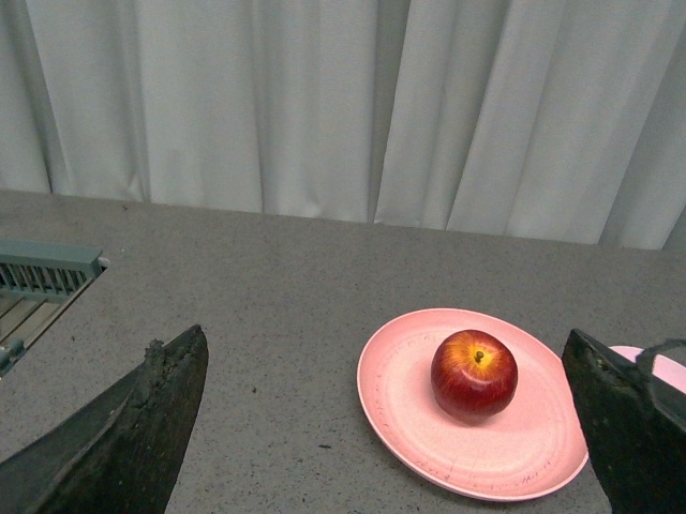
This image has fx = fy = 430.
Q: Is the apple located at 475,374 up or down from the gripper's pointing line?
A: down
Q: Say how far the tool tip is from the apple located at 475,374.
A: 31.3 cm
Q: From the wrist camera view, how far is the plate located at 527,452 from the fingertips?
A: 36.6 cm
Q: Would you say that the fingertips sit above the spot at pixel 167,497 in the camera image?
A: yes
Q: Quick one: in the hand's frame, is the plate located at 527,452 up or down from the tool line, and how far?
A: 27.9 cm down
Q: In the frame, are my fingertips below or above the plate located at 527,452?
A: above
